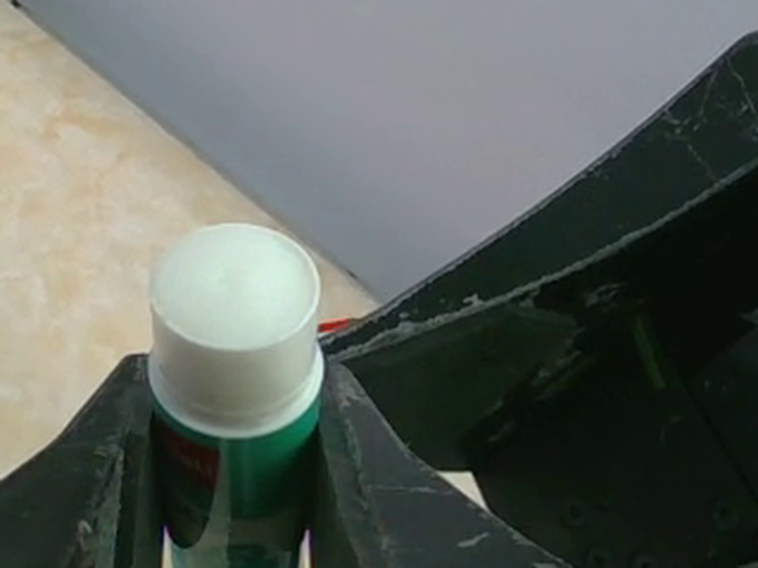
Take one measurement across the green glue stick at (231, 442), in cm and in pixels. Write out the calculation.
Actual size ~ 1.8 cm
Edge pixels: (155, 442), (310, 442)
Size in the image = 310 - 155 = 155 px
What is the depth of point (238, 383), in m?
0.106
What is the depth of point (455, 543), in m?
0.084
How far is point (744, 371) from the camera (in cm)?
16.5
